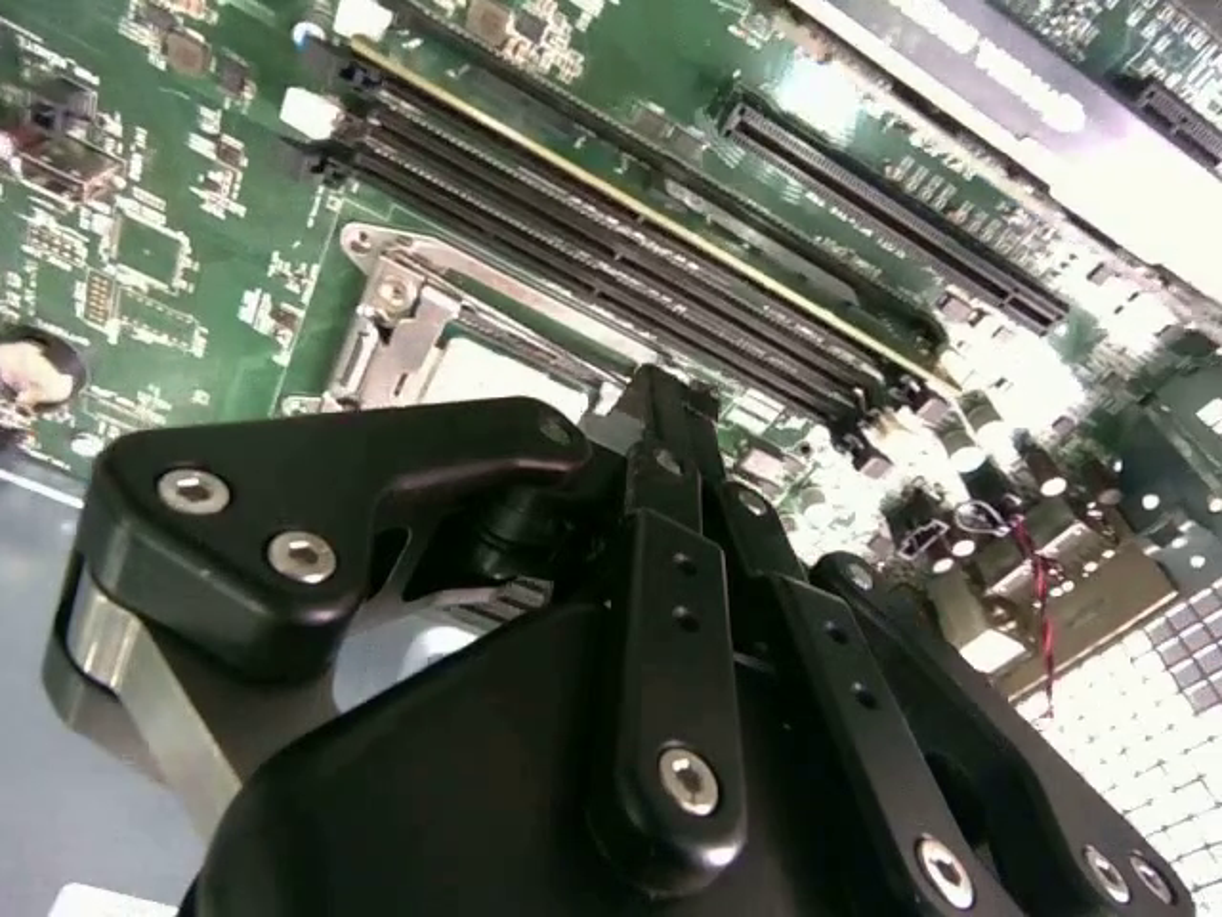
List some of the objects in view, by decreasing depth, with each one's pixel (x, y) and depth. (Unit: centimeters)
white object: [86, 446]; 22.2 cm
white object: [990, 652]; 21.2 cm
red wire: [1041, 566]; 20.7 cm
white object: [967, 459]; 19.7 cm
white object: [466, 371]; 18.9 cm
green motherboard: [155, 220]; 17.8 cm
white object: [316, 117]; 14.4 cm

